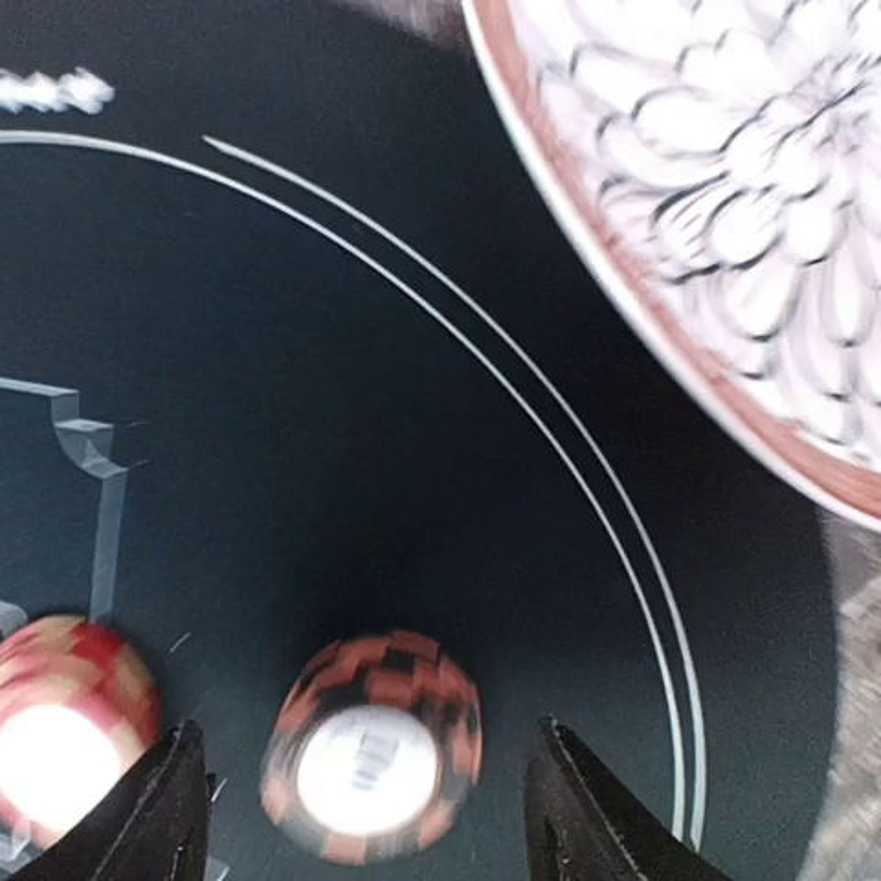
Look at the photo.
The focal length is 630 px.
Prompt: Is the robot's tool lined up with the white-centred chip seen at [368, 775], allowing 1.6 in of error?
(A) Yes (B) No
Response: (A) Yes

